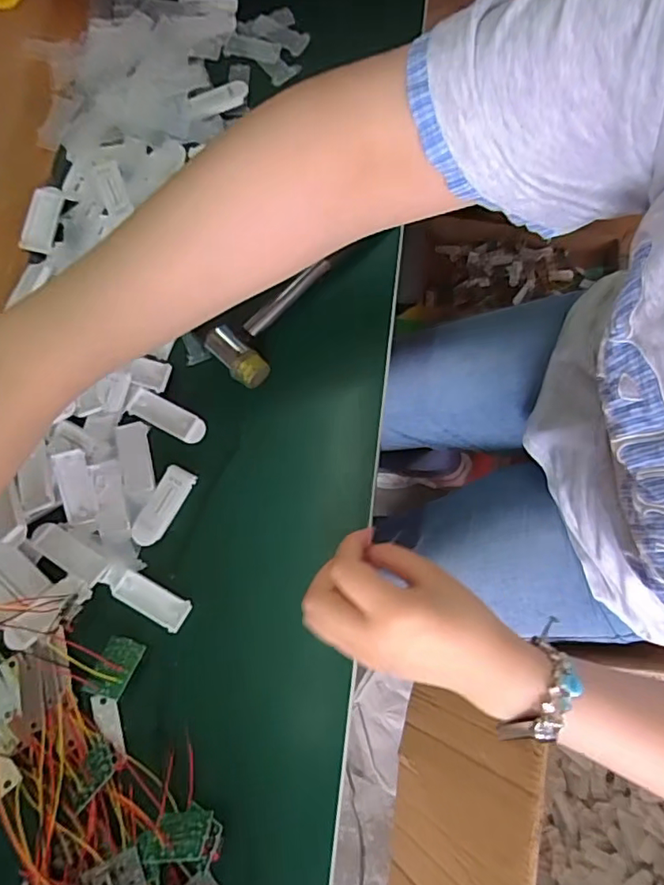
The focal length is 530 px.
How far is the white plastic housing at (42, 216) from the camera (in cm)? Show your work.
Endpoints: (51, 186), (33, 253)
True span ≈ 5.4 cm
Span in the image = √((51 - 33)² + (253 - 186)²) = 69 px
Depth = focal length · true span / span in the image = 530 · 5.4 / 69 = 41.5 cm
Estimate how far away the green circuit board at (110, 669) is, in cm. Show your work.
Endpoints: (130, 638), (99, 696)
True span ≈ 4.2 cm
Span in the image = √((130 - 99)² + (696 - 638)²) = 66 px
Depth = focal length · true span / span in the image = 530 · 4.2 / 66 = 33.7 cm
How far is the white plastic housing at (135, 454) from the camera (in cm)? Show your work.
Endpoints: (130, 422), (139, 494)
True span ≈ 5.1 cm
Span in the image = √((139 - 130)² + (494 - 422)²) = 73 px
Depth = focal length · true span / span in the image = 530 · 5.1 / 73 = 37.0 cm
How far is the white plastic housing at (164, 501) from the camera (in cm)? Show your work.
Endpoints: (185, 470), (138, 545)
True span ≈ 6.2 cm
Span in the image = √((185 - 138)² + (545 - 470)²) = 89 px
Depth = focal length · true span / span in the image = 530 · 6.2 / 89 = 36.9 cm
